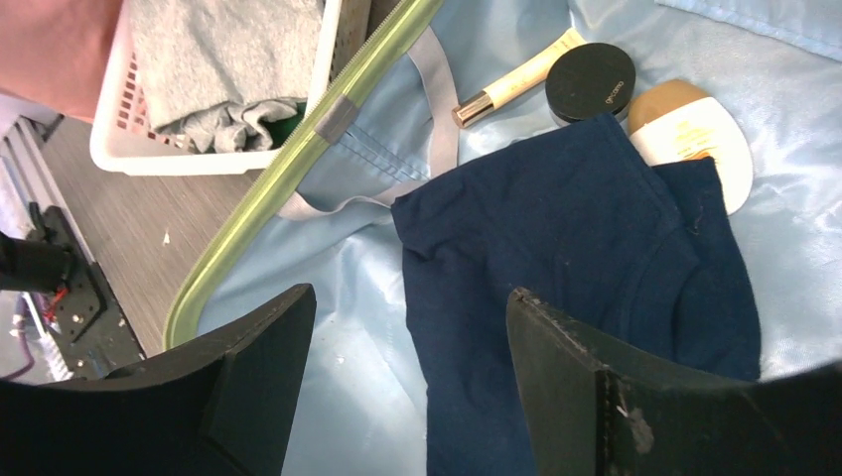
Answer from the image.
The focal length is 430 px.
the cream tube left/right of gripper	Right
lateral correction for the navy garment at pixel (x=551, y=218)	Right: 10 cm
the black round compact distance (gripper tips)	25 cm
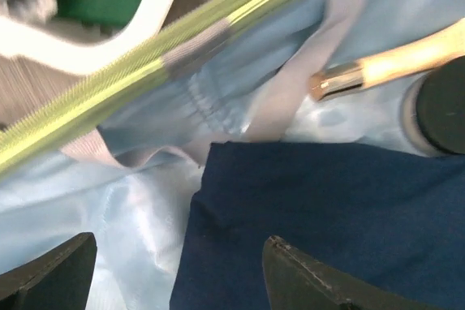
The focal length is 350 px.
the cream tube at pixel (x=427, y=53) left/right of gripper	Right
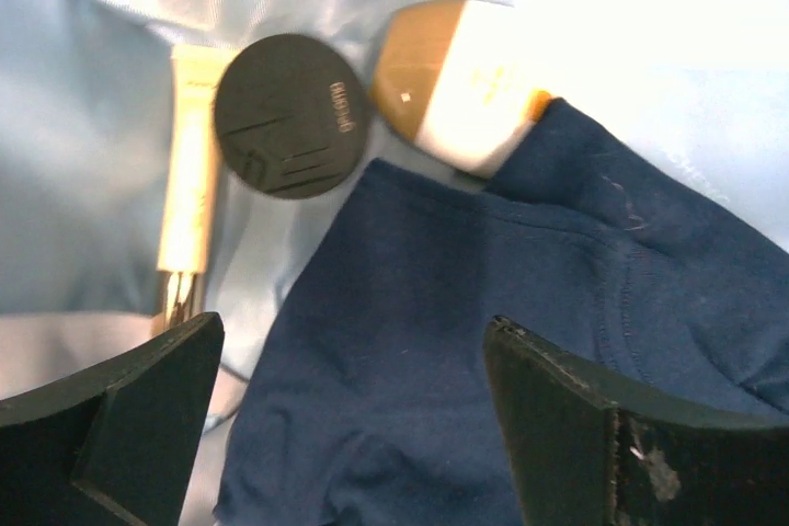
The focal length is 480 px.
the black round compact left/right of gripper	Left
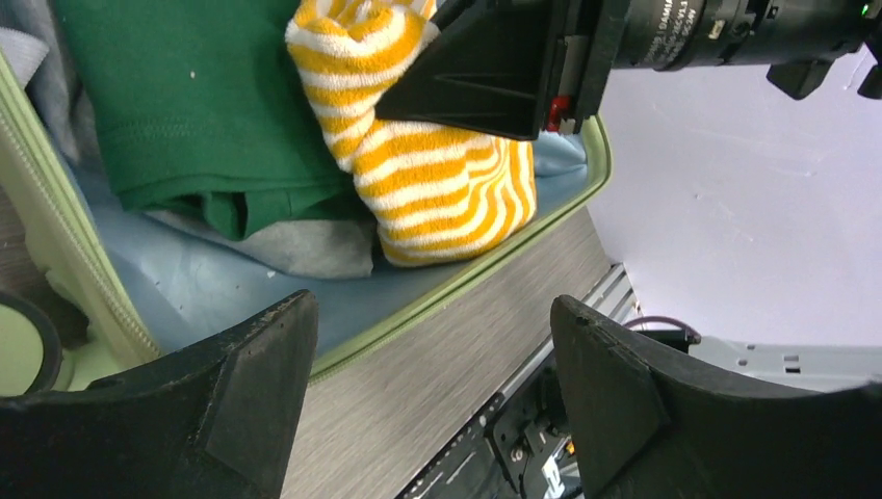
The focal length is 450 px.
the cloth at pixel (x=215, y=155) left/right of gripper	Left
